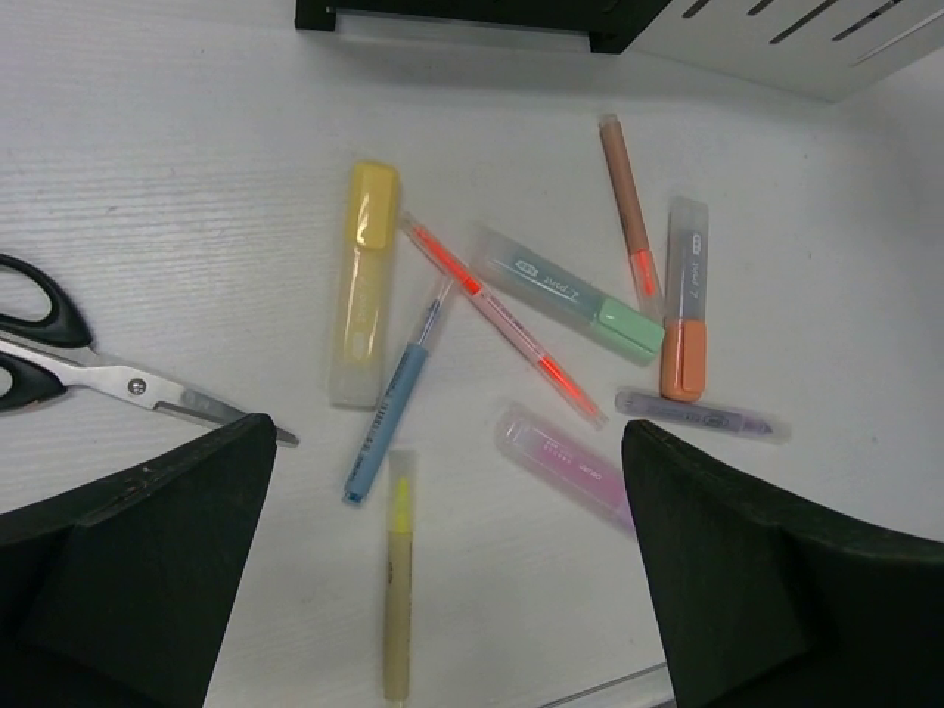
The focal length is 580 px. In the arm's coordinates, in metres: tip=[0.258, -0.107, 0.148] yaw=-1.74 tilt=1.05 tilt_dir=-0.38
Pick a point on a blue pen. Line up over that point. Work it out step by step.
Blue pen: pixel (388, 416)
Going straight down, the gripper lands at: (360, 433)
Gap right in the picture ≈ 0.013 m
Gap up in the picture ≈ 0.008 m
Picture right, in the arm's axes = (cos(yaw), sin(yaw)) = (cos(-1.74), sin(-1.74)) = (-0.168, -0.986)
Picture up, in the arm's axes = (-sin(yaw), cos(yaw)) = (0.986, -0.168)
Move = gap right × picture right + gap up × picture up = 0.013 × (-0.168, -0.986) + 0.008 × (0.986, -0.168) = (0.006, -0.014) m
Goal = tip + move = (0.258, -0.107) + (0.006, -0.014) = (0.264, -0.121) m
Length of the move = √(0.006² + (-0.014)²) = 0.015 m
Lined up to begin with (within 0.02 m)? 0.015 < 0.02, so yes
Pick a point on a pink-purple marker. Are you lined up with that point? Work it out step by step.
Pink-purple marker: pixel (528, 441)
Going straight down, the gripper lands at: (360, 433)
Gap right in the picture ≈ 0.085 m
Gap up in the picture ≈ -0.004 m
Picture right, in the arm's axes = (cos(yaw), sin(yaw)) = (cos(-1.74), sin(-1.74)) = (-0.168, -0.986)
Picture up, in the arm's axes = (-sin(yaw), cos(yaw)) = (0.986, -0.168)
Move = gap right × picture right + gap up × picture up = 0.085 × (-0.168, -0.986) + (-0.004) × (0.986, -0.168) = (-0.018, -0.083) m
Goal = tip + move = (0.258, -0.107) + (-0.018, -0.083) = (0.240, -0.190) m
Length of the move = √((-0.018)² + (-0.083)²) = 0.085 m
Lined up (within 0.02 m)? 0.085 ≥ 0.02, so no
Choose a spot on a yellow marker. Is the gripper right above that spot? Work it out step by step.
Yellow marker: pixel (372, 198)
Going straight down, the gripper lands at: (360, 433)
Gap right in the picture ≈ 0.000 m
Gap up in the picture ≈ 0.109 m
Picture right, in the arm's axes = (cos(yaw), sin(yaw)) = (cos(-1.74), sin(-1.74)) = (-0.168, -0.986)
Picture up, in the arm's axes = (-sin(yaw), cos(yaw)) = (0.986, -0.168)
Move = gap right × picture right + gap up × picture up = 0.000 × (-0.168, -0.986) + 0.109 × (0.986, -0.168) = (0.107, -0.018) m
Goal = tip + move = (0.258, -0.107) + (0.107, -0.018) = (0.365, -0.125) m
Length of the move = √(0.107² + (-0.018)²) = 0.109 m
Lined up (within 0.02 m)? 0.109 ≥ 0.02, so no
